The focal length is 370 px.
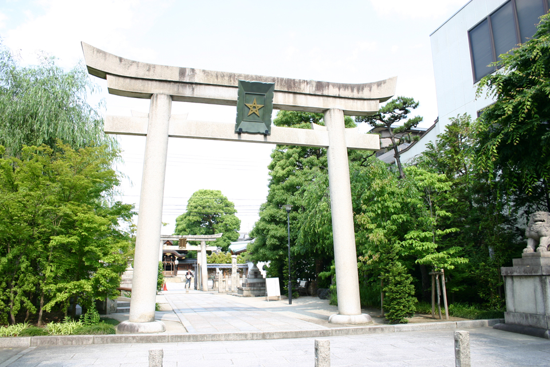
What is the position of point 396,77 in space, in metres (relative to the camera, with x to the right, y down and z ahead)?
(3.89, -3.39, 11.88)

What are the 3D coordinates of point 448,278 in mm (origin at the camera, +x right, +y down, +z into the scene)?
(5769, 3157, 12320)

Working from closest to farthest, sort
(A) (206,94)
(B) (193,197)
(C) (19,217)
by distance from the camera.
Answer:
(C) (19,217) → (A) (206,94) → (B) (193,197)

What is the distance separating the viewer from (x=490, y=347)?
294 inches

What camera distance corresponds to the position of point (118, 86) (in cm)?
984

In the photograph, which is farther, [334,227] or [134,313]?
[334,227]

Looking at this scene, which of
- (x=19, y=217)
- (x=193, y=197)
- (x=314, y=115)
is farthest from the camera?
(x=193, y=197)

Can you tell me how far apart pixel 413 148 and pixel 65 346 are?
17.9m

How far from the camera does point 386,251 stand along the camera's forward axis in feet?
35.4

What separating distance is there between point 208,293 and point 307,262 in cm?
1152

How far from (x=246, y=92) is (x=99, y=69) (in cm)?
389

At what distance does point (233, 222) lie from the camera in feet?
180

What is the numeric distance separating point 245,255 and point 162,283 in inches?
424

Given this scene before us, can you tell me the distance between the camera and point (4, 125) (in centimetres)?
1264

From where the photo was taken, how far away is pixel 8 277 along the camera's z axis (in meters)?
8.84

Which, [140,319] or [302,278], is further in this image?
[302,278]

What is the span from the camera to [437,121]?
700 inches

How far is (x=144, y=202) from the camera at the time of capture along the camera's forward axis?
934cm

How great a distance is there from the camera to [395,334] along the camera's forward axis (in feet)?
30.4

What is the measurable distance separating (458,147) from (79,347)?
12.8 meters

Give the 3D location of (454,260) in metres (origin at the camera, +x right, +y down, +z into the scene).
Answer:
(4.97, 2.12, 10.24)

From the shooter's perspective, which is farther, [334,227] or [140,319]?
[334,227]

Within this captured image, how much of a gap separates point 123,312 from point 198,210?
3982 centimetres
